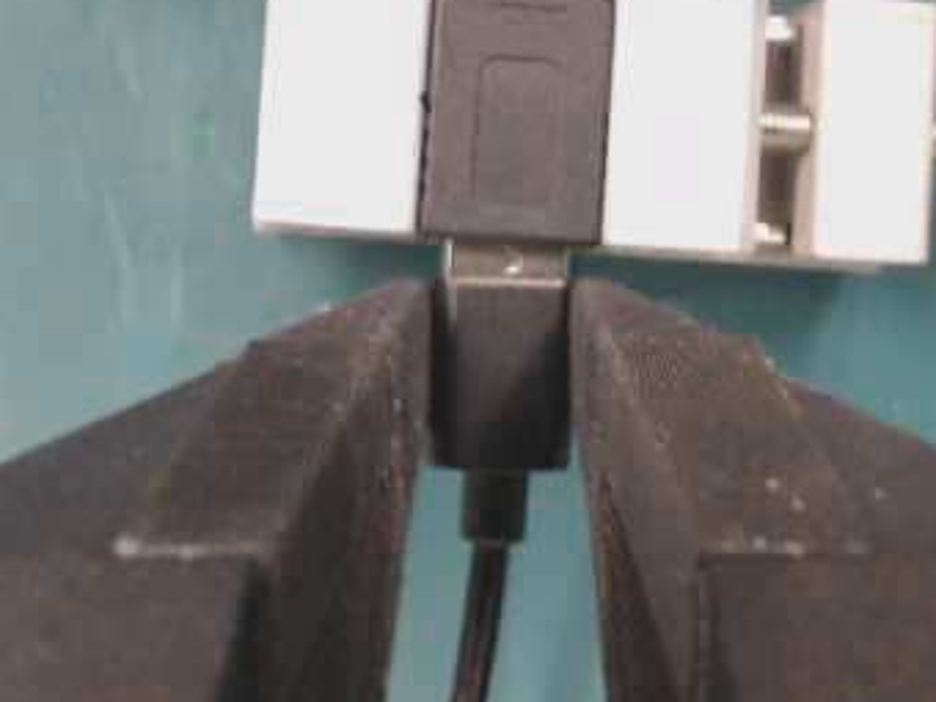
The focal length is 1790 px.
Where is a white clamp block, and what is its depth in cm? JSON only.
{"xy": [868, 53], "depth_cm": 16.2}
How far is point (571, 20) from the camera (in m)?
0.168
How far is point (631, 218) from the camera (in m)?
0.169
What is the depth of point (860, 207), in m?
0.162
